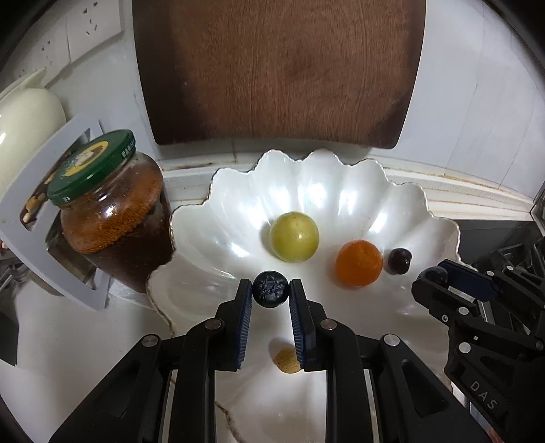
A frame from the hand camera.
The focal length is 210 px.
### Would a depth camera at this viewpoint give the blueberry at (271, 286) a greater depth reading than the yellow-green round fruit at (294, 234)?
no

### Would the yellow-green round fruit at (294, 234) lead if the blueberry and the yellow-green round fruit at (294, 234) got reeled in toward the camera together?
no

